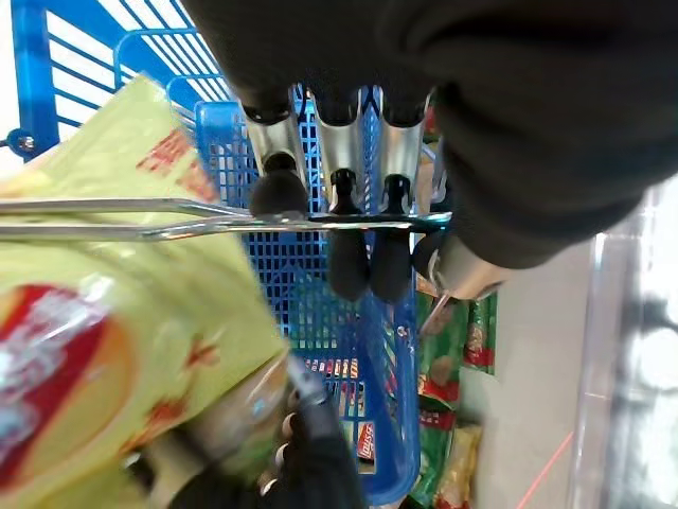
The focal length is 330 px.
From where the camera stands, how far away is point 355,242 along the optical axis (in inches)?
5.00

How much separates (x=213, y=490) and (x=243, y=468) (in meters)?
0.013

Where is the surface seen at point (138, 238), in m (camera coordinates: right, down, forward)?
(-0.065, -0.011, 0.103)

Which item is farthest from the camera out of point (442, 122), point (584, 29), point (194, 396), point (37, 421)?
point (194, 396)

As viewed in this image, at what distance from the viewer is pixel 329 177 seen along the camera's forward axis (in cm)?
13.0

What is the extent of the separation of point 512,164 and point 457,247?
0.115 ft

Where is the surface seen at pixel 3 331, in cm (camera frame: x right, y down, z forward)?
(-8.5, 1.4, 8.2)

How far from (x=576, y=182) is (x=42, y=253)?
0.432 feet

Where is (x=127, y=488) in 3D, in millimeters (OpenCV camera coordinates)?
(-79, 77, 119)

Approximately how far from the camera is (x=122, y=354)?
98 millimetres

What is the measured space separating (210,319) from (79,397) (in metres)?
0.043

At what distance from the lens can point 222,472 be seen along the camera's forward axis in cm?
12.8

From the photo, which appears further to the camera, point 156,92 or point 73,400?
point 156,92

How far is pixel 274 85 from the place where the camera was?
81 millimetres

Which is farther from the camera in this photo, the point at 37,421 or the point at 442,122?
the point at 37,421

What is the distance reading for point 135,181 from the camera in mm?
126

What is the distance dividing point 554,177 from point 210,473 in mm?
144

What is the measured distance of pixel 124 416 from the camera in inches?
3.98

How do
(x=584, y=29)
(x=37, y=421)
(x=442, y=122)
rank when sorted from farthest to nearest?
(x=37, y=421) > (x=442, y=122) > (x=584, y=29)

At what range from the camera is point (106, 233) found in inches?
3.95

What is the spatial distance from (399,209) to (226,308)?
0.255ft

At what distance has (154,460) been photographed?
12.3 centimetres

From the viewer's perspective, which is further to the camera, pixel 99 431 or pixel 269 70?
pixel 99 431
